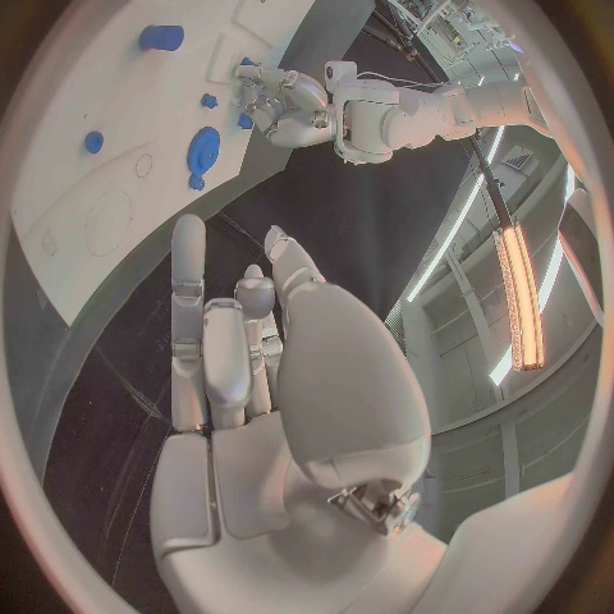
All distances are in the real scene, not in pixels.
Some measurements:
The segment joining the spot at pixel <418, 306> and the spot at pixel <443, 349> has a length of 734 mm.
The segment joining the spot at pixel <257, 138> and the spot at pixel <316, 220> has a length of 679 mm.
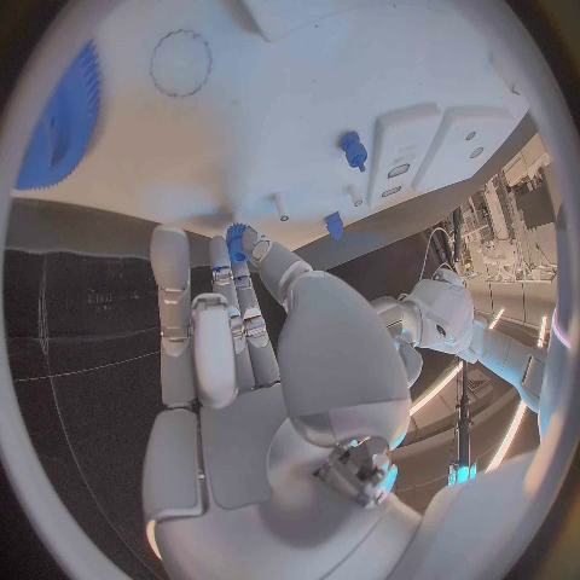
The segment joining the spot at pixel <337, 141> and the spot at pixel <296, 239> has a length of 153 mm.
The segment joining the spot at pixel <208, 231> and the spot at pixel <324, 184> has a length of 111 mm.
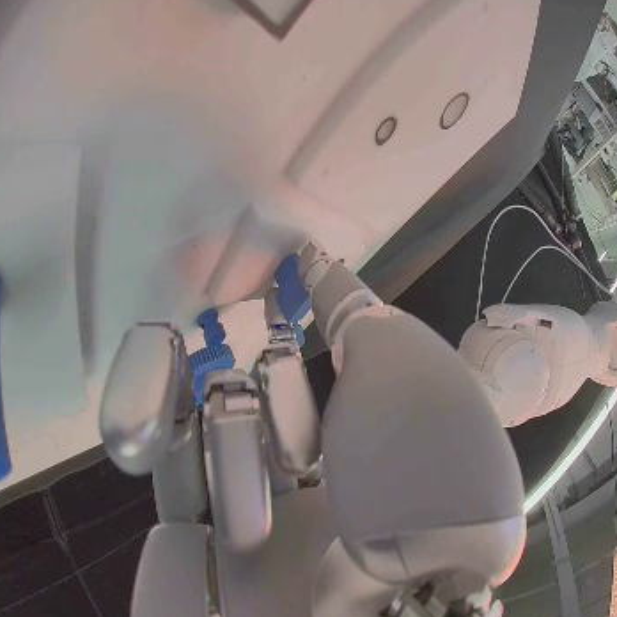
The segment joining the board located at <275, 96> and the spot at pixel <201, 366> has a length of 143 mm.
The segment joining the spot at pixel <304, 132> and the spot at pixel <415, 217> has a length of 173 mm.
